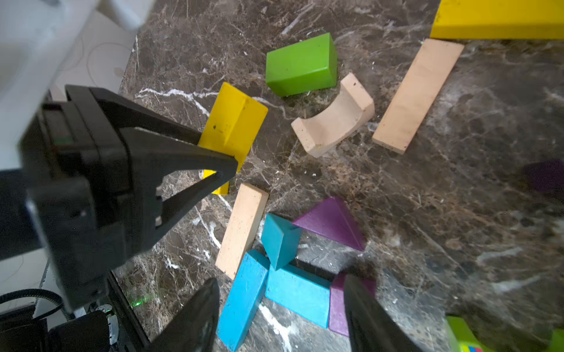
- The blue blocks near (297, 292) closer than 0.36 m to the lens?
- yep
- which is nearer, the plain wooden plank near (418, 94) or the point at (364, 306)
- The point at (364, 306) is closer to the camera.
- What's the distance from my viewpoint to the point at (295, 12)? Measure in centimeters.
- 21.3 cm from the camera.
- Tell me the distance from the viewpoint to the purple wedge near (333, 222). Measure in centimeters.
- About 14.5 cm from the camera.
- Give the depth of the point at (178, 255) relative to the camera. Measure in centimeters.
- About 26.4 cm from the camera.
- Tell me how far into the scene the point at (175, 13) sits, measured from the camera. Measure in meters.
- Estimated at 0.319 m.
